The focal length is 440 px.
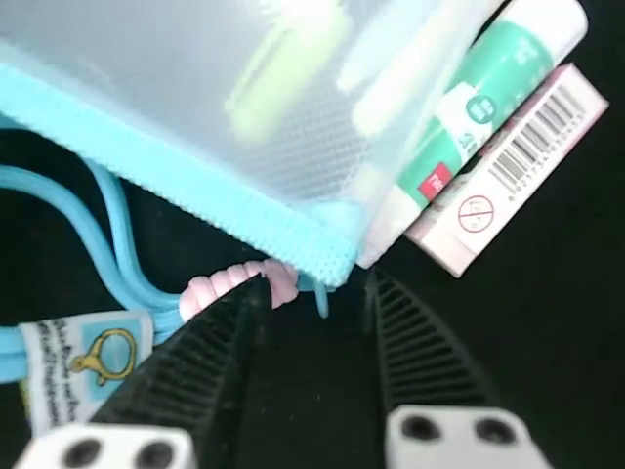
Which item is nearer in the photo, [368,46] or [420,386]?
[420,386]

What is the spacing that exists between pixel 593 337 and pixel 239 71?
140 millimetres

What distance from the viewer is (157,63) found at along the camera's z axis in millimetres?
119

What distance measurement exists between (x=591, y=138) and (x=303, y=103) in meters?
0.09

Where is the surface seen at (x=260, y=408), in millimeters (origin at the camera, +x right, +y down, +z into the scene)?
(-15, 58, 144)

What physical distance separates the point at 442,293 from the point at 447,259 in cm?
2.2

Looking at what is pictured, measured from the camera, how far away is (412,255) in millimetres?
137

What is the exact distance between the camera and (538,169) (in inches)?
4.73

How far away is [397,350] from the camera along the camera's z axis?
97 millimetres

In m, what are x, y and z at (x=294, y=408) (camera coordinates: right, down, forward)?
(-0.004, 0.059, 0.144)

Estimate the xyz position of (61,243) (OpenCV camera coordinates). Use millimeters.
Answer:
(-71, 4, 128)

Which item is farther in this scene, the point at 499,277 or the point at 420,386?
the point at 499,277

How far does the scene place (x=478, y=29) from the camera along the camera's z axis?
11.9cm

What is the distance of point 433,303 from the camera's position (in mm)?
141

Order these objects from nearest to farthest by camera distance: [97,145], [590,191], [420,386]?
[420,386] < [97,145] < [590,191]

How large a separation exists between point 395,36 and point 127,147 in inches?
2.96

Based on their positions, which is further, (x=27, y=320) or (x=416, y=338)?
(x=27, y=320)

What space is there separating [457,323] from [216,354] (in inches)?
3.21

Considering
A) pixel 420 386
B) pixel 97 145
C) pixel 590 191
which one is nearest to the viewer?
pixel 420 386

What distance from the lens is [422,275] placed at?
5.45 inches

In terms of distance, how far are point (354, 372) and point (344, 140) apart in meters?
0.07

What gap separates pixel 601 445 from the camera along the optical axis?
15.6cm

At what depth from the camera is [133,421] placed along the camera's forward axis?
0.08 metres
